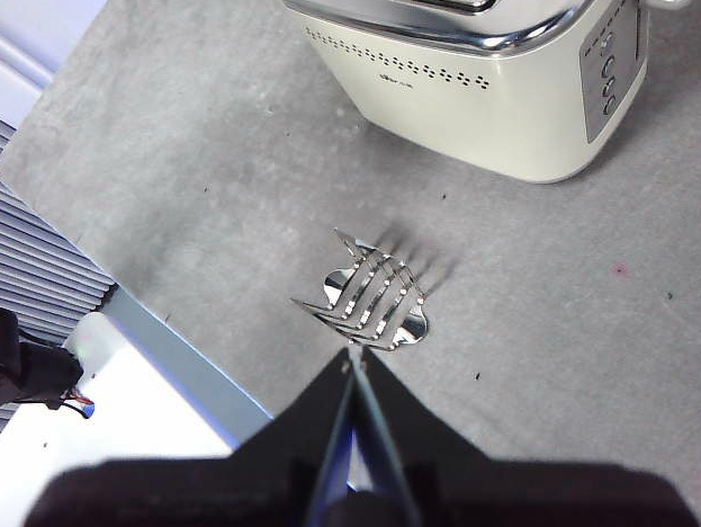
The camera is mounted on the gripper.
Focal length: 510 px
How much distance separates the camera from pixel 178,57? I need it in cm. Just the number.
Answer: 73.5
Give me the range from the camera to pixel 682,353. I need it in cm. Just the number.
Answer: 34.6
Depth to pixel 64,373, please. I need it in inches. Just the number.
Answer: 23.8
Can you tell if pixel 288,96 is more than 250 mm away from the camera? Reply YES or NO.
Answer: YES
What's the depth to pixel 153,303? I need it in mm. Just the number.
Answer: 586
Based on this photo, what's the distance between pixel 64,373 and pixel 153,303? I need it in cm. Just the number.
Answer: 13.9
